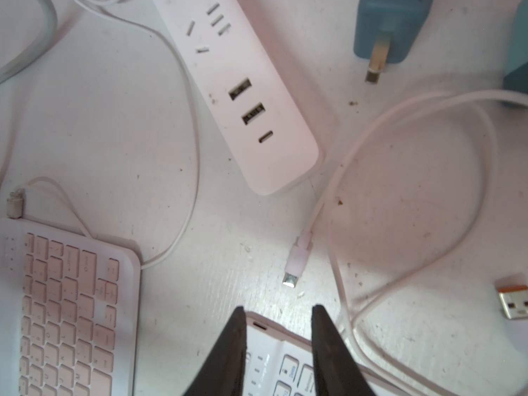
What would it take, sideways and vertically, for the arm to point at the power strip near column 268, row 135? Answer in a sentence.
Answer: Move 8 millimetres left and 55 millimetres up to align with the power strip near column 268, row 135.
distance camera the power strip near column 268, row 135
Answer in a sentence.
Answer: That's 120 millimetres.
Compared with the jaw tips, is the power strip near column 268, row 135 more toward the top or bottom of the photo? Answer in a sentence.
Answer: The power strip near column 268, row 135 is closer to the top edge than the jaw tips.
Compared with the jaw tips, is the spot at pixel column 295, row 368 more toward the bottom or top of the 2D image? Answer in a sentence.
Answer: The spot at pixel column 295, row 368 is closer to the bottom edge than the jaw tips.
